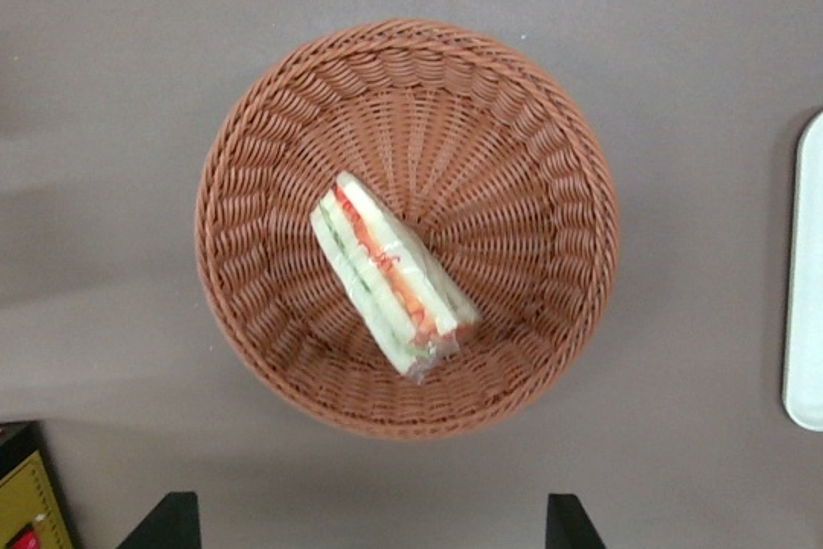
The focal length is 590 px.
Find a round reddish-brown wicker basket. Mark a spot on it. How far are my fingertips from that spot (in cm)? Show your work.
Where the fingertips would meet: pixel (377, 502), depth: about 16.3 cm
Round reddish-brown wicker basket: pixel (541, 170), depth: about 42.8 cm
Ahead = object depth - fingertip depth = 42.8 - 16.3 = 26.5 cm
Right of the fingertips: about 9.9 cm
Down from the fingertips: about -15.6 cm
Straight-line distance = sqrt(ahead^2 + right^2 + down^2) = sqrt(26.5^2 + 9.9^2 + (-15.6)^2) = 32.3 cm
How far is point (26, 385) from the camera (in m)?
0.510
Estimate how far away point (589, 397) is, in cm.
50.1
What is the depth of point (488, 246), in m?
0.447
